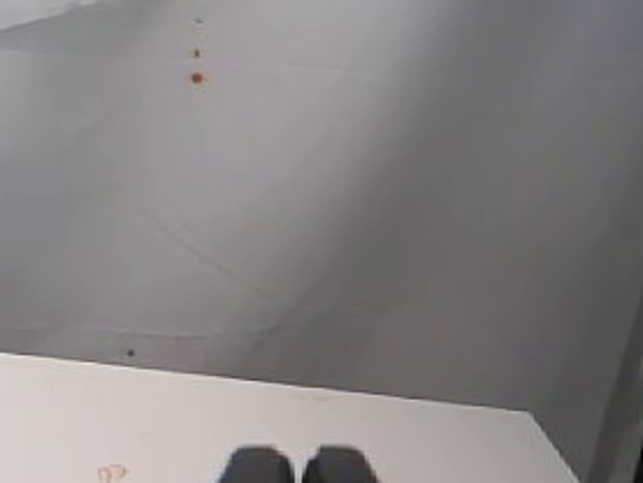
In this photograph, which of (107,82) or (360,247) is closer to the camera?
(107,82)

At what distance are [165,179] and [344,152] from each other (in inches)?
6.44

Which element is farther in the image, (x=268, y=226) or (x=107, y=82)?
(x=268, y=226)

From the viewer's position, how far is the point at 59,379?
2.261 ft

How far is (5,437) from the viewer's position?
1.998 ft

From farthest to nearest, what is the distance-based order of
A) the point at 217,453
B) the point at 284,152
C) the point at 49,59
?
the point at 284,152 > the point at 49,59 > the point at 217,453

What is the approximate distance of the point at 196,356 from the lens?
107.3cm

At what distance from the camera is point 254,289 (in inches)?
41.84

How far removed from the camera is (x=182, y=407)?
0.687m

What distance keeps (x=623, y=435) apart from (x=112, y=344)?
0.514m

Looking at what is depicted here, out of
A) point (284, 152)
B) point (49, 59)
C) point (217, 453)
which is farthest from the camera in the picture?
point (284, 152)

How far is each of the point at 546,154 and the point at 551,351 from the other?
201mm

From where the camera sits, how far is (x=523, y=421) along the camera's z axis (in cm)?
77.7

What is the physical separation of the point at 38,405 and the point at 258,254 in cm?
42.5

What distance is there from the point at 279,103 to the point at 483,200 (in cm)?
21.5

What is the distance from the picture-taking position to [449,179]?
1064mm

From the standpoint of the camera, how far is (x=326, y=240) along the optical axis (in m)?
1.062

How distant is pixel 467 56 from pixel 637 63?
15.6 cm

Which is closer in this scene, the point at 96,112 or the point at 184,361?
the point at 96,112

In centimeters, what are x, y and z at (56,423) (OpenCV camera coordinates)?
(-14.8, 10.2, 63.5)

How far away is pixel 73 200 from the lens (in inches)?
39.64

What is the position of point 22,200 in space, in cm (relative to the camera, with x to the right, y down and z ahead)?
(-26.3, -3.6, 99.7)

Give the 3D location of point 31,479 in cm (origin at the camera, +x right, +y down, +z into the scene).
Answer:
(-14.7, 12.1, 57.4)
